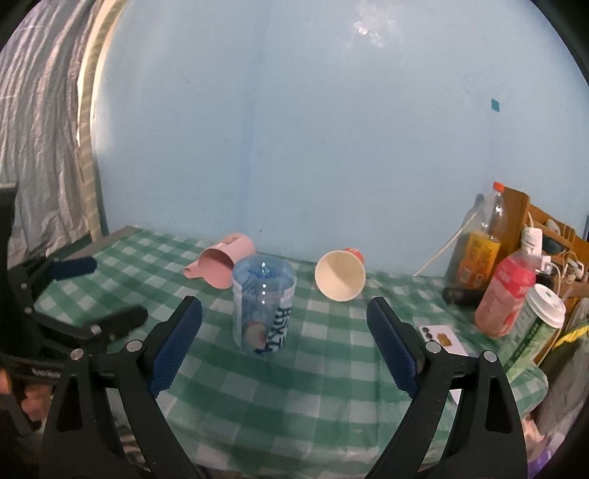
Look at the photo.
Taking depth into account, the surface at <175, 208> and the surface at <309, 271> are 35.9 centimetres apart.
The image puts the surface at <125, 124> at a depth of 45.5 centimetres.
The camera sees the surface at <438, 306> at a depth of 35.5 centimetres.
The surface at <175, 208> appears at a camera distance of 51.7 centimetres.
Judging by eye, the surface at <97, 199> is 53.7 centimetres from the camera.
